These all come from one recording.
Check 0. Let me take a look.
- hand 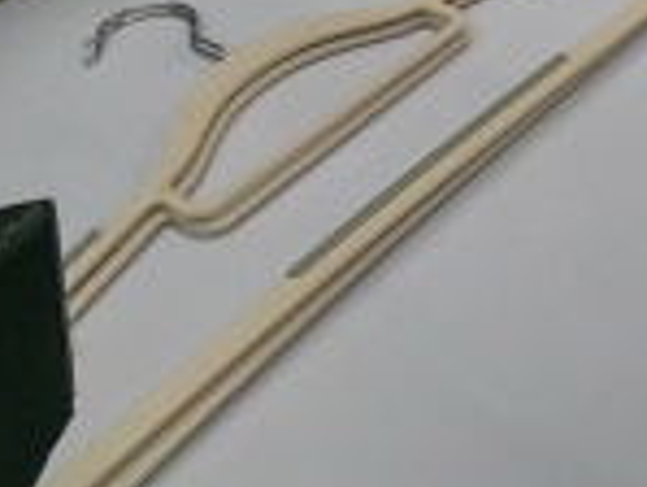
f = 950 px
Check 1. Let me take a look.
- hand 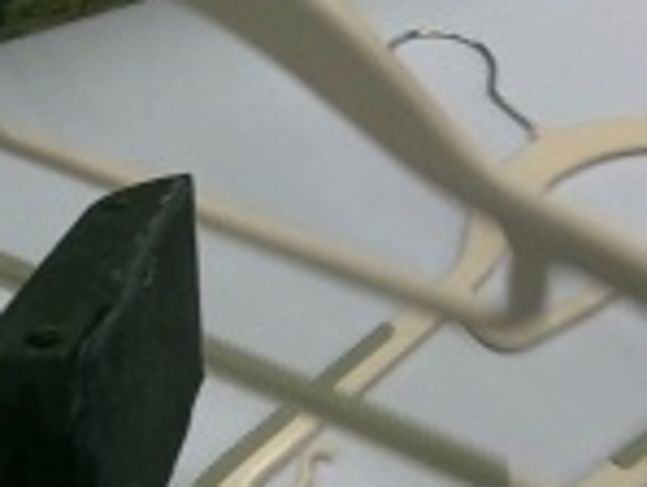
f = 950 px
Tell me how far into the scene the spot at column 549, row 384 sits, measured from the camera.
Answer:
281 mm
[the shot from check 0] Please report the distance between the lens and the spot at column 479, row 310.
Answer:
294 mm
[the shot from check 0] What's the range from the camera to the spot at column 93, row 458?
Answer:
275 mm
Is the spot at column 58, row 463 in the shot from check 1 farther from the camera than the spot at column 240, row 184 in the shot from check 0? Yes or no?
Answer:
No
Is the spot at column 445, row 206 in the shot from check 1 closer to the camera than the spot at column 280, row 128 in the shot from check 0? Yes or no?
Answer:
Yes
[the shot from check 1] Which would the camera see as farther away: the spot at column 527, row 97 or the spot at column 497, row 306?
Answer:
The spot at column 527, row 97
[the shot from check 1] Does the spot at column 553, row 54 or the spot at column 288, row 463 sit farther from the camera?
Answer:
The spot at column 553, row 54
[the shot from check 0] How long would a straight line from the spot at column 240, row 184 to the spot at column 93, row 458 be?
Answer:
113 mm
